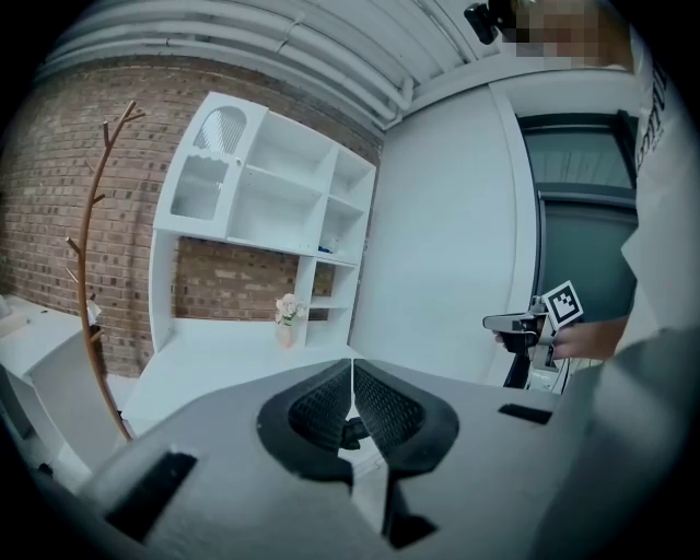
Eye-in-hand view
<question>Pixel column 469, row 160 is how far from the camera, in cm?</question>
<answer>72.3cm</answer>
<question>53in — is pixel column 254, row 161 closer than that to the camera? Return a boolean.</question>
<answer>true</answer>
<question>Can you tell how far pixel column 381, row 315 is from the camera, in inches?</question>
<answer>46.7in</answer>
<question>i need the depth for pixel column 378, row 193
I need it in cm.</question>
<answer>133.2cm</answer>
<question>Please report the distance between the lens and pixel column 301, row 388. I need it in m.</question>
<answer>0.069m</answer>
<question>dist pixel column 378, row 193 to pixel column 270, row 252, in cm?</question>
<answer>101.7cm</answer>
